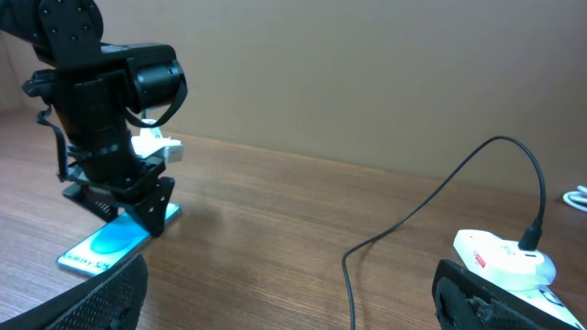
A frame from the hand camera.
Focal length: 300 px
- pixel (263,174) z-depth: 56.0cm.
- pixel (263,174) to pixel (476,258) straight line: 35.7cm.
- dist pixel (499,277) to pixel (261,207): 30.5cm.
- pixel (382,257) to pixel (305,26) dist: 42.5cm.
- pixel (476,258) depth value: 32.8cm.
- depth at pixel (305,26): 55.4cm.
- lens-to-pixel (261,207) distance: 45.9cm.
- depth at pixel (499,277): 29.5cm.
